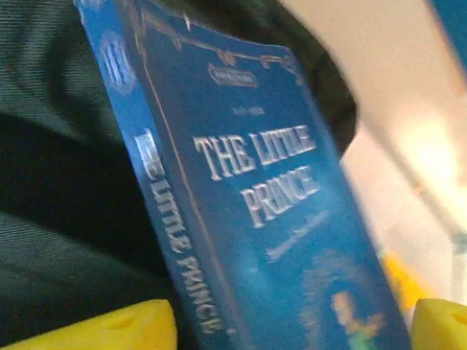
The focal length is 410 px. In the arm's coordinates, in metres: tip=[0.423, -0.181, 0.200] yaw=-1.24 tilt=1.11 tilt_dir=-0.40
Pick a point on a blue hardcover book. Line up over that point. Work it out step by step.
Blue hardcover book: pixel (276, 267)
Going straight down, the gripper lands at: (229, 317)
Error right in the image ≈ 0.026 m
Error up in the image ≈ 0.013 m
Image right, in the arm's axes = (cos(yaw), sin(yaw)) = (cos(-1.24), sin(-1.24)) = (0.325, -0.946)
Image up, in the arm's axes = (-sin(yaw), cos(yaw)) = (0.946, 0.325)
Move = error right × image right + error up × image up = 0.026 × (0.325, -0.946) + 0.013 × (0.946, 0.325) = (0.021, -0.020) m
Target = tip + move = (0.423, -0.181) + (0.021, -0.020) = (0.444, -0.201) m
Length of the move = √(0.021² + (-0.020)²) = 0.029 m
Lined up already (within 0.02 m)? 0.029 ≥ 0.02, so no
